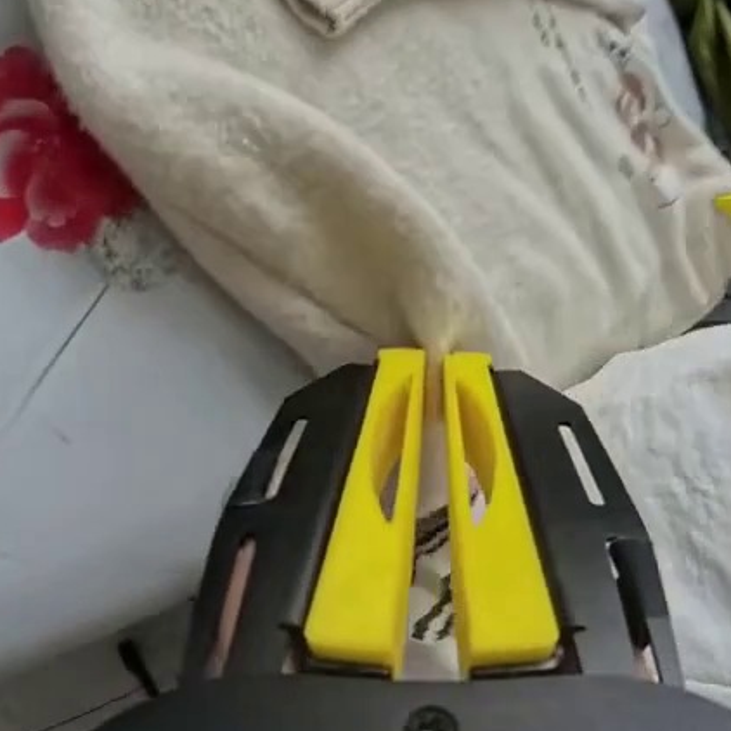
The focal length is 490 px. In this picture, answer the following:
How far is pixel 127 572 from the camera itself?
16.6 centimetres

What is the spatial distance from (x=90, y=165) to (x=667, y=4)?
71.5 cm

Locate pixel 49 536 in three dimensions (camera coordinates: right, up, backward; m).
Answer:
(-0.115, -0.060, -0.151)

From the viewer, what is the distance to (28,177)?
0.15 m

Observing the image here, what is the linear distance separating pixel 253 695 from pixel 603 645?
0.05m

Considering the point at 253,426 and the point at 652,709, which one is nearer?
the point at 652,709

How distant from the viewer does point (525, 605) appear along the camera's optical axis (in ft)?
0.21

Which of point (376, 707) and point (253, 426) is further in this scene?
point (253, 426)

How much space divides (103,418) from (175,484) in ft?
0.12

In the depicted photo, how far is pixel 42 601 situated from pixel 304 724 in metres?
0.15

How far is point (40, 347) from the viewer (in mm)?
155

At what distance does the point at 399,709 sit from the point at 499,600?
0.079 feet

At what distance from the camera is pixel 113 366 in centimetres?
16.8

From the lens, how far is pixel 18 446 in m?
0.15

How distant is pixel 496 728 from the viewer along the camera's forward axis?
4.6 centimetres

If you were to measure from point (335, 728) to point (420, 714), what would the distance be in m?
0.01

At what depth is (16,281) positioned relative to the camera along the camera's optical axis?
0.15 metres

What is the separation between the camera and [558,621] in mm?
62

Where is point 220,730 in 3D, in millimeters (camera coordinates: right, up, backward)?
(-19, -43, -48)

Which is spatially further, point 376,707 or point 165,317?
point 165,317

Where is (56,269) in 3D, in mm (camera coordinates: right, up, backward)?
(-114, 33, -159)
